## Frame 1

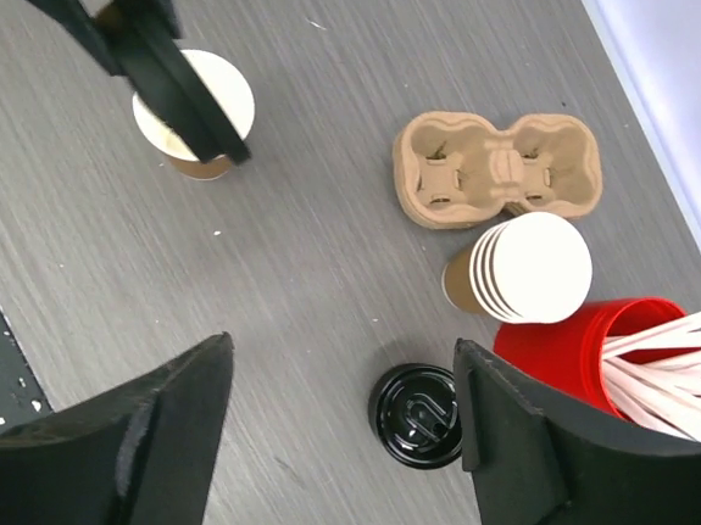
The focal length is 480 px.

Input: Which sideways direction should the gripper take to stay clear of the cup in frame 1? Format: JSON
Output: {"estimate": "right"}
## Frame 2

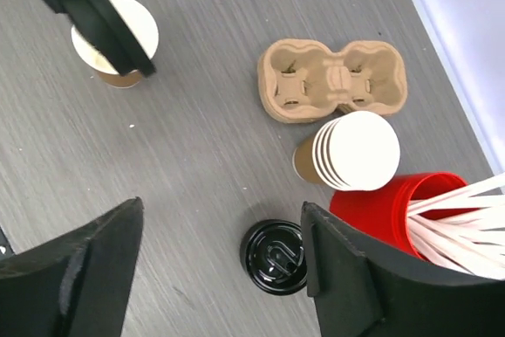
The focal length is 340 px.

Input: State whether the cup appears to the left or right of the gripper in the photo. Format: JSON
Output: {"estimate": "left"}
